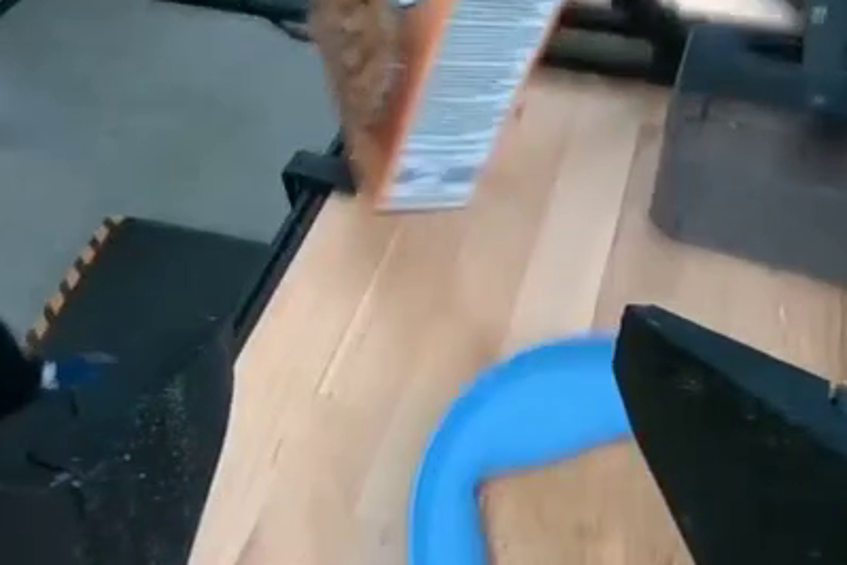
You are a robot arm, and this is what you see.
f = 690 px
Input: Which side would I find the toast slice at (565, 532) on relative to my fingers, left or right?
a: left
b: right
Output: b: right
Input: As seen by the hand camera, should the hand move up or down to line up on the toast slice at (565, 532)?
a: up
b: down
Output: b: down
